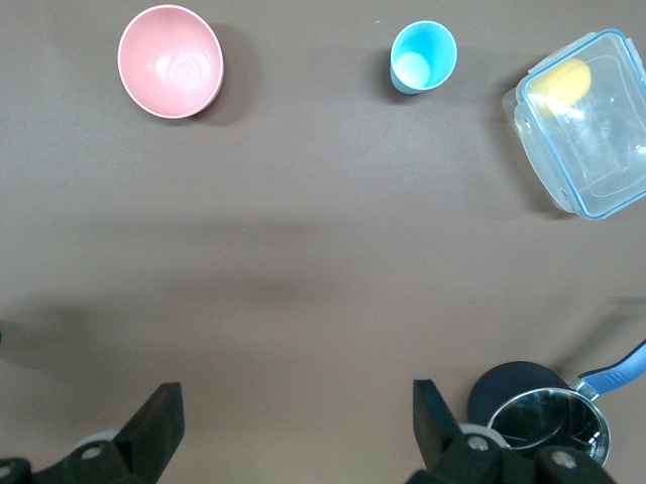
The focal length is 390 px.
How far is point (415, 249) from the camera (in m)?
0.570
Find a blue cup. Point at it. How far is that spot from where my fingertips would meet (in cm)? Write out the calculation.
Where the fingertips would meet: pixel (299, 385), depth ≈ 16.4 cm
Blue cup: pixel (425, 47), depth ≈ 49.9 cm
Ahead = object depth − fingertip depth = 49.9 − 16.4 = 33.5 cm
Right of the fingertips ≈ 13.9 cm
Down from the fingertips ≈ -31.2 cm
Total distance = √(ahead² + right² + down²) = √(33.5² + 13.9² + (-31.2)²) = 47.8 cm
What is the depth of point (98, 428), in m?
0.644
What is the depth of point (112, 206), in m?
0.575
